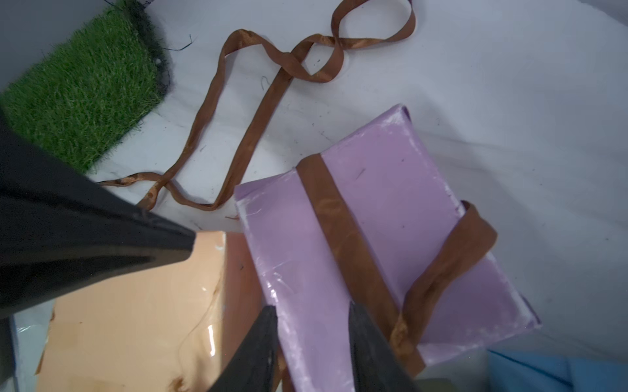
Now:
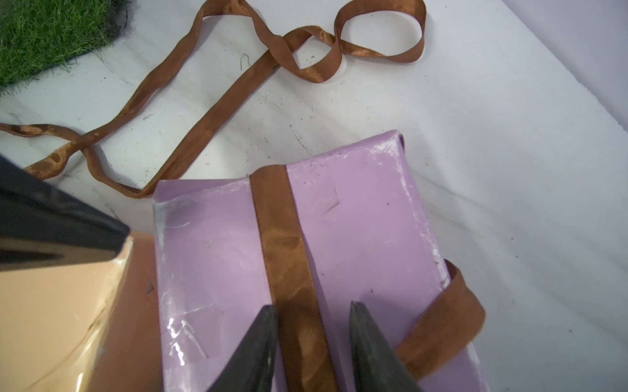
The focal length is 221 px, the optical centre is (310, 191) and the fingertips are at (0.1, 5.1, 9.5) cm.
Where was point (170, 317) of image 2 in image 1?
[265, 273]
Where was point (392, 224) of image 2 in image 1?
[408, 175]
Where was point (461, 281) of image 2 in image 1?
[474, 211]
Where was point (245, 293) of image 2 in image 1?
[310, 247]
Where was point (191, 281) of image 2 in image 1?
[273, 247]
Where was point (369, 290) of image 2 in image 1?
[401, 226]
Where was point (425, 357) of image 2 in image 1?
[451, 268]
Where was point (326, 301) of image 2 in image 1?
[369, 241]
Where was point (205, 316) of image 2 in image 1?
[288, 266]
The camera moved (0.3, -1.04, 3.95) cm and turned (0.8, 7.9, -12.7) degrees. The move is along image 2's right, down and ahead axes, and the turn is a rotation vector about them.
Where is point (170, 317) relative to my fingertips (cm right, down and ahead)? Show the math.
In image 1: (265, 273)
Lens distortion: small
Corrected for the turn = (265, 273) rotated by (-0.8, -7.9, 12.7) degrees = (214, 264)
Disparity in y = 264 − 317 = -53 px
Pixels from centre = 264 − 191 = 73 px
Depth = (focal length × move down − pixels from centre × move ahead) / disparity = (221 × (-1.04) − 73 × 3.95) / (-53) = (-229.84 − 288.35) / (-53) = -518.19 / (-53) = 9.8 cm
Right of the camera ≈ -6.2 cm
Down from the camera ≈ 5.2 cm
Offset = (right, down, depth) − fingertips = (-6.2, 5.2, 9.8) − (0.1, 5.1, 9.5) = (-6.3, 0.1, 0.3) cm
If I closed now, would that point be between the fingertips? no
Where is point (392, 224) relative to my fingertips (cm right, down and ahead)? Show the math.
In image 1: (408, 175)
Lens distortion: small, but non-square pixels can throw off triangulation
Depth ≈ 10.3 cm
Right of the camera ≈ 3.9 cm
Down from the camera ≈ 1.4 cm
Offset = (right, down, depth) − fingertips = (3.9, 1.4, 10.3) − (0.1, 5.1, 9.5) = (3.8, -3.7, 0.8) cm
If I closed now, would that point be between the fingertips? no
